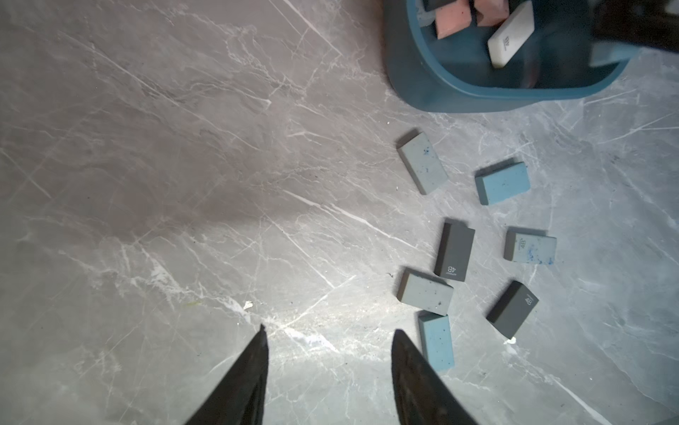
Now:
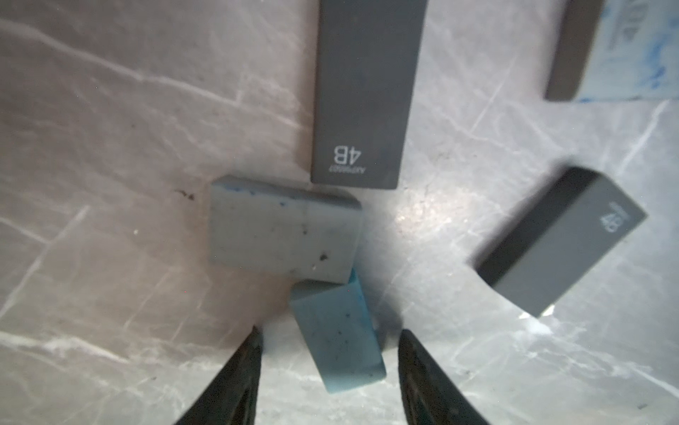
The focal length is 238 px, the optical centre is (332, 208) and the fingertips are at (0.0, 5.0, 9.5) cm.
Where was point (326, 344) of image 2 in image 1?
[434, 343]
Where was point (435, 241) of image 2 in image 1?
[471, 303]
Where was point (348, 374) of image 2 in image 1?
[440, 361]
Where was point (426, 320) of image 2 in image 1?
[467, 340]
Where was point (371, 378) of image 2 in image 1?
[449, 365]
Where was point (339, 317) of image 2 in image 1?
[441, 331]
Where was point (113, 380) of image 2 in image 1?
[326, 363]
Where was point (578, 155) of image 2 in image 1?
[515, 277]
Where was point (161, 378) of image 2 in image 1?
[349, 364]
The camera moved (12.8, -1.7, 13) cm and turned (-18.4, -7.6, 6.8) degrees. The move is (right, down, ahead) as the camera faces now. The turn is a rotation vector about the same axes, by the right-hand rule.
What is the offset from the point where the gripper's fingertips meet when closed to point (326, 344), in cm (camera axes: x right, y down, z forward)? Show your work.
In image 1: (434, 343)
Lens distortion: small
Without the rotation = (434, 343) rotated by (18.4, 7.6, -6.8) degrees = (470, 247)
Parallax in x = 470 - 326 = 144 px
Pixels from centre = 470 - 332 = 138 px
Depth = (focal length * move right - pixels from centre * move ahead) / parallax = (238 * 12.8 - 138 * 13) / 144 = (3046.4 - 1794) / 144 = 1252.4 / 144 = 8.7 cm
Right of the camera: about -0.2 cm
Down from the camera: about 4.7 cm
From the fingertips = (right, down, depth) - fingertips = (-0.2, 4.7, 8.7) - (0.0, 5.0, 9.5) = (-0.2, -0.3, -0.8) cm
Between the fingers? yes
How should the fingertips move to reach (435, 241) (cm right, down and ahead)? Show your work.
In image 1: (471, 303)
Lens distortion: small
Without the rotation = (471, 303) rotated by (18.4, 7.6, -6.8) degrees = (513, 208)
Parallax in x = 513 - 435 = 78 px
Pixels from centre = 513 - 332 = 181 px
Depth = (focal length * move right - pixels from centre * move ahead) / parallax = (238 * 12.8 - 181 * 13) / 78 = (3046.4 - 2353) / 78 = 693.4 / 78 = 8.9 cm
Right of the camera = (x - centre x) * depth / focal length = (435 - 332) * 8.9 / 238 = 3.9 cm
Down from the camera = (y - centre y) * depth / focal length = (241 - 208) * 8.9 / 238 = 1.2 cm
From the fingertips = (right, down, depth) - fingertips = (3.9, 1.2, 8.9) - (0.0, 5.0, 9.5) = (3.9, -3.8, -0.6) cm
Between the fingers? no
